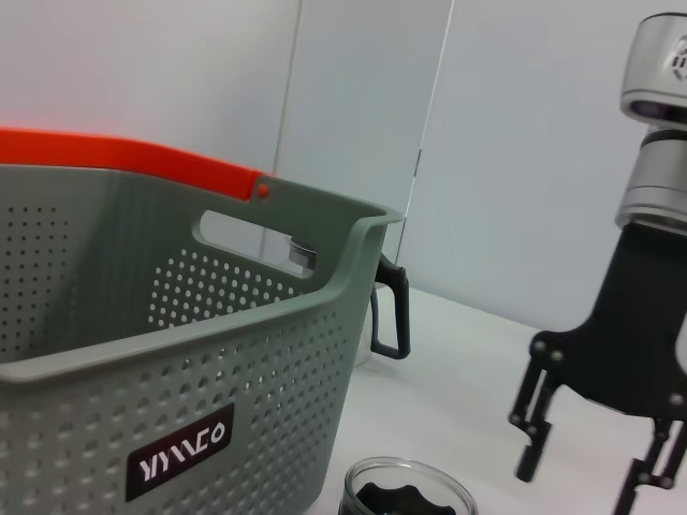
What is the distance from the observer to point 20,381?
0.188 metres

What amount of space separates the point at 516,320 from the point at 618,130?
29.6cm

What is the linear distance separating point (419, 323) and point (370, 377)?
0.732 ft

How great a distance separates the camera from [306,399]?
0.351m

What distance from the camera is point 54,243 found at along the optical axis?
18.69 inches

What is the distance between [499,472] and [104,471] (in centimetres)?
36.0

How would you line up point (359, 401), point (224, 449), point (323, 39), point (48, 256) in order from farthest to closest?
point (323, 39) → point (359, 401) → point (48, 256) → point (224, 449)

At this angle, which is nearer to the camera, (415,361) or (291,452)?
(291,452)

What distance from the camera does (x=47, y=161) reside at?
0.457m

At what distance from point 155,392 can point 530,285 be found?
0.784 meters

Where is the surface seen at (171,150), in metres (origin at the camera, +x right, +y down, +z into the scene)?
(-0.126, -0.085, 0.499)

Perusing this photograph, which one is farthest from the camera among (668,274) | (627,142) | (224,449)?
(627,142)

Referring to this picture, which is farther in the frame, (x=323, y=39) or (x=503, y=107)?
(x=503, y=107)

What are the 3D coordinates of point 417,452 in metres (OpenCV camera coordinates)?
(0.063, 0.150, 0.518)

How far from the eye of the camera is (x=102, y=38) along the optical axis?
47.4 cm

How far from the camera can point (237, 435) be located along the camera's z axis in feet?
0.976

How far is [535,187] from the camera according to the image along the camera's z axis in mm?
925

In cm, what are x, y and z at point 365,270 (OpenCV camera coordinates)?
(1.6, 0.5, 36.7)

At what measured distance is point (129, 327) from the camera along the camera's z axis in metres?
0.521

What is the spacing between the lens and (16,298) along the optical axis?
0.463 meters

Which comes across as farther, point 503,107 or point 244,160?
point 503,107

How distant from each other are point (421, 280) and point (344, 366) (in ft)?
2.158

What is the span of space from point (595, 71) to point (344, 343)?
0.665m
